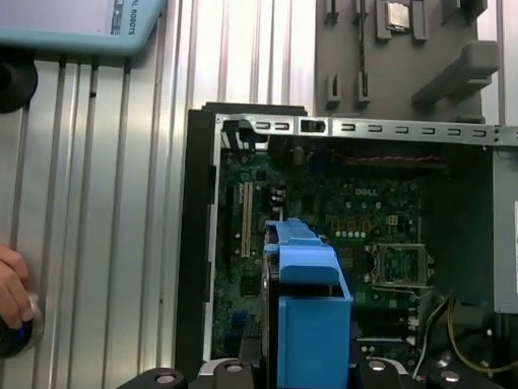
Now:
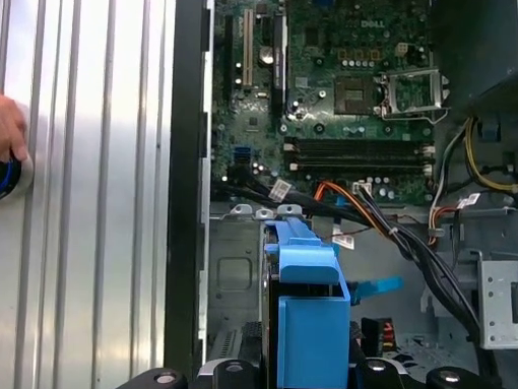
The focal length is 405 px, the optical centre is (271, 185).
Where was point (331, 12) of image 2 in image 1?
[327, 180]
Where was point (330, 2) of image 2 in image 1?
[327, 167]
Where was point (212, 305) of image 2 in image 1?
out of view
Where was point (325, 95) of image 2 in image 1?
hidden
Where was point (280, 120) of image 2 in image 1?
hidden
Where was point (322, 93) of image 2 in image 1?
hidden
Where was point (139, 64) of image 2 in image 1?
[144, 221]
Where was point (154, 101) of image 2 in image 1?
[158, 257]
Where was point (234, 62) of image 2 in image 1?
[233, 228]
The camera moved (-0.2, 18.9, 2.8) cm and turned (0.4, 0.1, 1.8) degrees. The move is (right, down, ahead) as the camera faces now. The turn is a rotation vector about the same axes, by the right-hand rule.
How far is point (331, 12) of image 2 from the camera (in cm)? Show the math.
Match in image 1: (327, 180)
Lens distortion: small
Corrected for the turn = (327, 180) rotated by (-0.4, -0.1, -1.8) degrees = (326, 181)
Parallax in y = 181 - 12 = 169 px
Pixels from centre = 181 - 185 = -4 px
Depth = (focal length * move down - pixels from centre * move ahead) / parallax = (405 * 18.9 - (-4) * 2.8) / 169 = (7654.5 - (-11.2)) / 169 = 7665.7 / 169 = 45.4 cm
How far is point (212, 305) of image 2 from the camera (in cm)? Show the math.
Match in image 1: out of view, so can't triangulate
Depth by eye: about 42.5 cm
